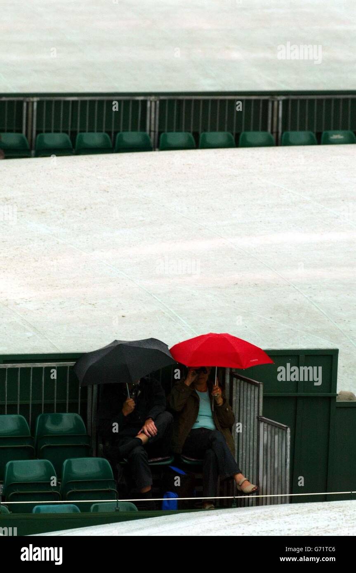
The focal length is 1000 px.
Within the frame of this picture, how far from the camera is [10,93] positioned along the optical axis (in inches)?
818

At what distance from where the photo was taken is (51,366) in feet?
39.4

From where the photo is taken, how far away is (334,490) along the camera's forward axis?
12.5 metres

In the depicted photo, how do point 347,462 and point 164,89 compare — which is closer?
point 347,462

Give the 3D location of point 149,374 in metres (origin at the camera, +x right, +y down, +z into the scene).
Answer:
(-0.34, 1.07, 12.05)

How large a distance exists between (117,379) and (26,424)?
1274 millimetres

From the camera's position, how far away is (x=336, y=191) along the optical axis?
64.0 ft

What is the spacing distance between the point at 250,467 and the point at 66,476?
7.45ft

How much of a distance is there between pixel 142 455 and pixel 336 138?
1270cm

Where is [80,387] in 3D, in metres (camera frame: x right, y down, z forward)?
(-1.17, 1.22, 12.05)

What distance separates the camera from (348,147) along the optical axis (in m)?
21.9

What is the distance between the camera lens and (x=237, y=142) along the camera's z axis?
22.1 meters

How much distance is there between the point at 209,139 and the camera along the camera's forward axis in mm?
21422

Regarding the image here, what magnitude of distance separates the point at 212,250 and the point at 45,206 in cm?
339

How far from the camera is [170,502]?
10922mm

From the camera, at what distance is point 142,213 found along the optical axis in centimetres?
1820

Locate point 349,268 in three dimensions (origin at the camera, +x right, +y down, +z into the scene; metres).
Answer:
(2.89, -0.31, 16.81)

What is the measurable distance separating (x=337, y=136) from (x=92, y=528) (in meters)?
14.5

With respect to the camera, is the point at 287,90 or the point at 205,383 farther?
the point at 287,90

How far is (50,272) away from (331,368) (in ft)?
18.4
